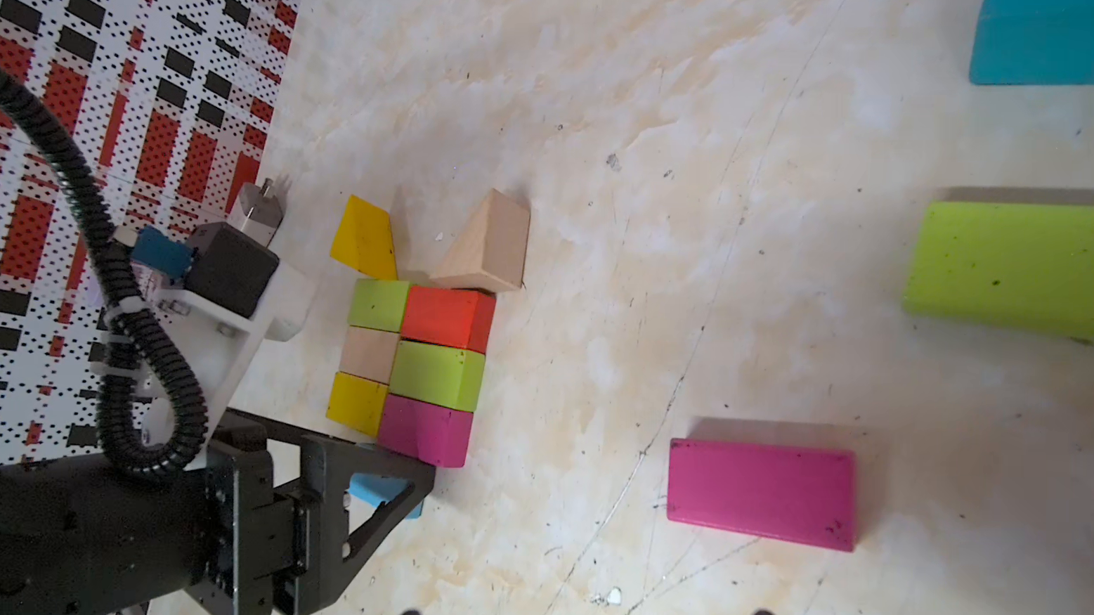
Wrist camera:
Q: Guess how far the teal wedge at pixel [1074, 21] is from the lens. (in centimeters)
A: 12.3 centimeters
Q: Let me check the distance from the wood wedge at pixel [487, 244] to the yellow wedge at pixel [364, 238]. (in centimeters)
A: 12.3 centimeters
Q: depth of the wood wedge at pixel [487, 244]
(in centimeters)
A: 23.2 centimeters
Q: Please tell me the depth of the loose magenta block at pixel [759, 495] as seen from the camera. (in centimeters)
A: 15.6 centimeters
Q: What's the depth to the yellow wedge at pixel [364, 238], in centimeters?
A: 30.7 centimeters
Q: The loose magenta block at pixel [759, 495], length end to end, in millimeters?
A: 59 millimeters
